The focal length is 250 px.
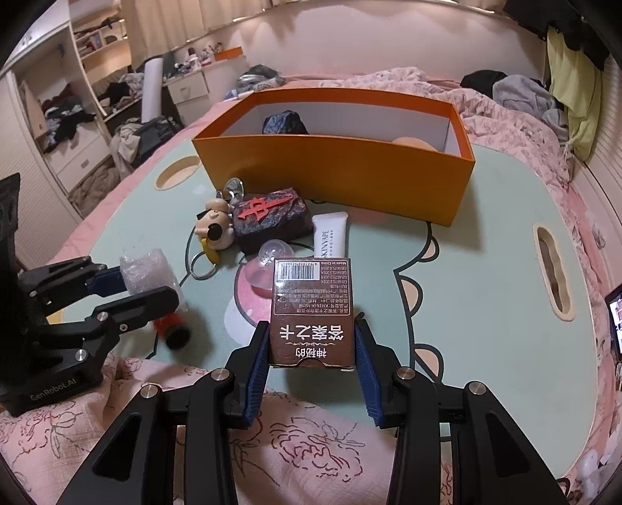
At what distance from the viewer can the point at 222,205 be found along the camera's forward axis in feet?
0.612

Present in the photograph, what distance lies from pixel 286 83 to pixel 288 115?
4.597ft

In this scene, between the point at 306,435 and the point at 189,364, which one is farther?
the point at 189,364

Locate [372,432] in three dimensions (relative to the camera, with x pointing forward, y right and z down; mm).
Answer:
(103, 33, 97)

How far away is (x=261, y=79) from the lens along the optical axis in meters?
1.254

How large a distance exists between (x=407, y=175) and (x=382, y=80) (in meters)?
1.086

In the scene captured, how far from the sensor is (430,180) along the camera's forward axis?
0.510 feet

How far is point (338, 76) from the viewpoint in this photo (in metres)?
1.179

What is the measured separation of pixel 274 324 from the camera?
109mm

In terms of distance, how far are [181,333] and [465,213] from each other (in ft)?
0.851

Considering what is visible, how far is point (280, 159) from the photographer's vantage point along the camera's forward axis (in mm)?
188

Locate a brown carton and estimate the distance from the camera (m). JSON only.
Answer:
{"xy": [313, 308], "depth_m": 0.111}

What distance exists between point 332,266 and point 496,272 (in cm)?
14.0

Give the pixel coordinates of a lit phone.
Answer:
(620, 328)

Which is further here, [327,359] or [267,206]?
[267,206]

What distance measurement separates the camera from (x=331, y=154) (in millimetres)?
168

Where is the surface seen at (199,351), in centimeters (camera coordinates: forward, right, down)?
(14.8, -7.8, 6.8)

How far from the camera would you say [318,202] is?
0.216m

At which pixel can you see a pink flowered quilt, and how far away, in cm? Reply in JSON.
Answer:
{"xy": [272, 451], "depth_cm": 7.5}

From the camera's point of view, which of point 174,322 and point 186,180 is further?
point 186,180
